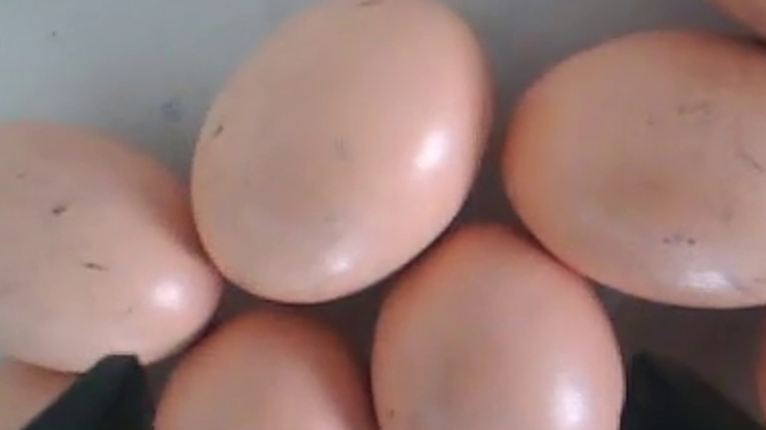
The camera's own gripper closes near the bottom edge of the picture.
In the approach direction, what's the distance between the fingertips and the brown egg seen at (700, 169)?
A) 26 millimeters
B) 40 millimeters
A)
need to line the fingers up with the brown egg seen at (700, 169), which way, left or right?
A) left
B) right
B)
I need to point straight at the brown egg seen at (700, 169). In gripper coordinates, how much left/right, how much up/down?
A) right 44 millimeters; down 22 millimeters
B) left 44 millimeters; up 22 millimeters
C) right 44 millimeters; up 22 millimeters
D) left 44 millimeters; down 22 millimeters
C)
